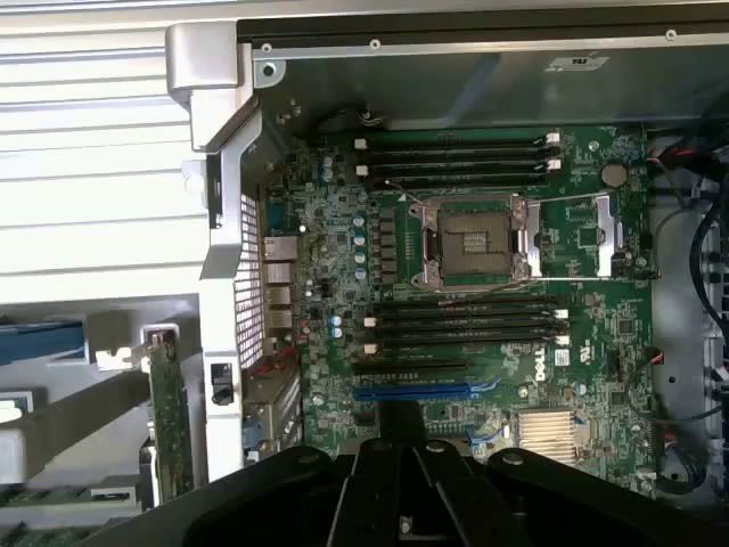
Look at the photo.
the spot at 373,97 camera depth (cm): 29.3
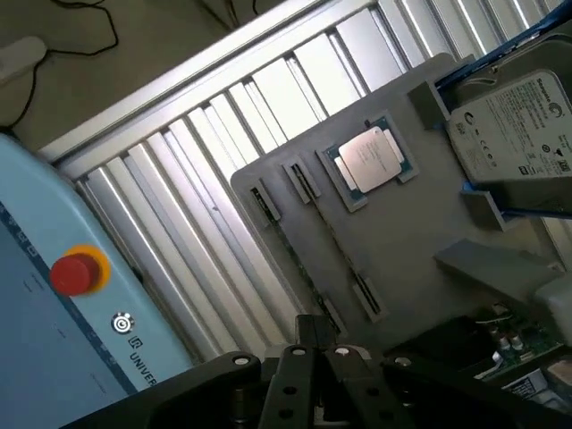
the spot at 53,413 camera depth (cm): 28.1
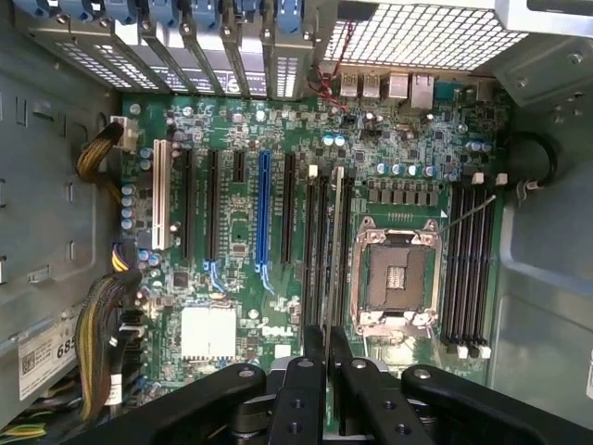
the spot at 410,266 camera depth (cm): 31.2
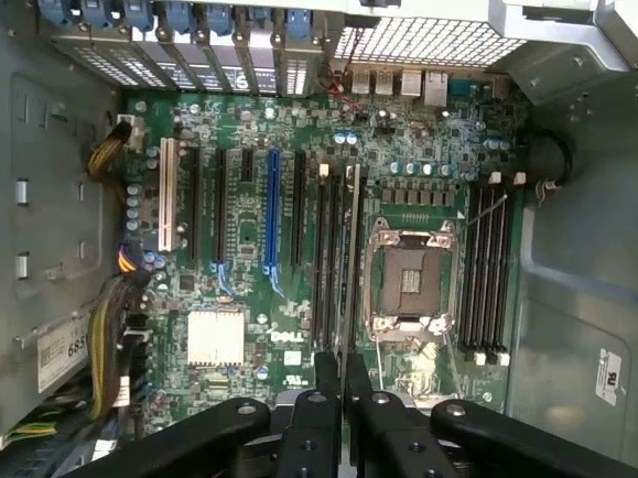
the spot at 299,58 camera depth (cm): 24.5
